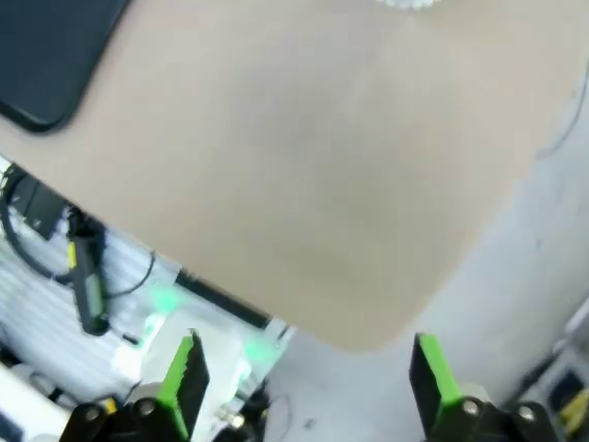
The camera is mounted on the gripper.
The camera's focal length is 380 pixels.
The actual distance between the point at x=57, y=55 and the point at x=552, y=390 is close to 1974 mm.
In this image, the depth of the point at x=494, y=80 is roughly 307 mm.
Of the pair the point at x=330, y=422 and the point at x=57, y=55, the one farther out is the point at x=330, y=422.
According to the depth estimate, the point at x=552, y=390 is 1293 mm from the camera.
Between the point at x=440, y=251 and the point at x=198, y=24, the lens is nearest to the point at x=198, y=24.
